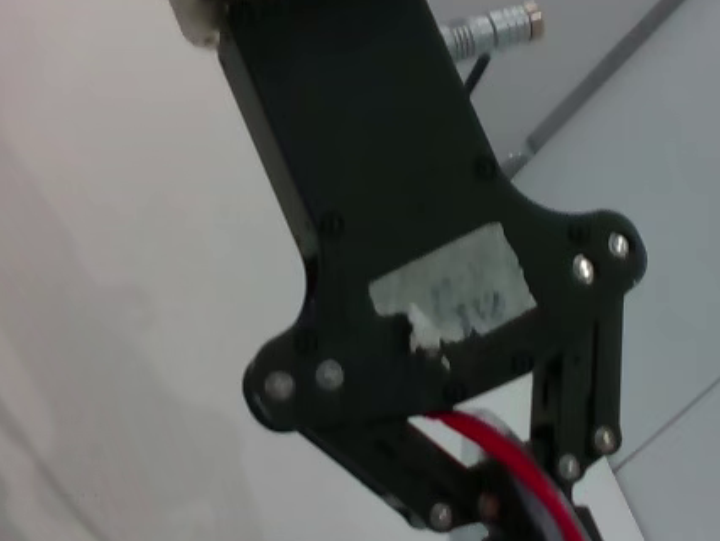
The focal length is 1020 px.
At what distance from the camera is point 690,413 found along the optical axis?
0.86 meters

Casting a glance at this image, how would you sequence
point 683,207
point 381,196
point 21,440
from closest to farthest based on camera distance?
point 381,196 < point 21,440 < point 683,207

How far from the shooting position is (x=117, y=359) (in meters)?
0.46

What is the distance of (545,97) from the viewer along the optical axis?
116.4 cm

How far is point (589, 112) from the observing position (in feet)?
3.77

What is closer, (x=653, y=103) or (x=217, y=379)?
(x=217, y=379)

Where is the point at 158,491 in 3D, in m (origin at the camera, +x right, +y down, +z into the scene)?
(-0.081, 0.089, 0.421)

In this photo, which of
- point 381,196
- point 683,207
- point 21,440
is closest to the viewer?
point 381,196

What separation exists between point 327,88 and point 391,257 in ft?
0.15

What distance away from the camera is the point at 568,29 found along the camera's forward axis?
1093 millimetres

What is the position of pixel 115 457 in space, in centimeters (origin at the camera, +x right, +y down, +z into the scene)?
(-9.7, 7.5, 41.8)

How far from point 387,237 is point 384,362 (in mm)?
31

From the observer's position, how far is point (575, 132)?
1158 mm

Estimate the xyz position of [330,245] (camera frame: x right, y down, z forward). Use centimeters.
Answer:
(-0.7, -0.6, 25.0)

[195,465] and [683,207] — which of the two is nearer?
[195,465]

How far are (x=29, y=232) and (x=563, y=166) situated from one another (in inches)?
30.69

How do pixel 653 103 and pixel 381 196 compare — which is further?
pixel 653 103

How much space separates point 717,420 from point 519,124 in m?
0.47

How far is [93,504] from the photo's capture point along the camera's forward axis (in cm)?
39.3

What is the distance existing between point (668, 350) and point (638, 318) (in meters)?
0.06

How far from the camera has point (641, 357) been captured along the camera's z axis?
36.81 inches

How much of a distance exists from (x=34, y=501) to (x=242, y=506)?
0.327ft

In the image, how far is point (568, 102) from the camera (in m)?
1.17
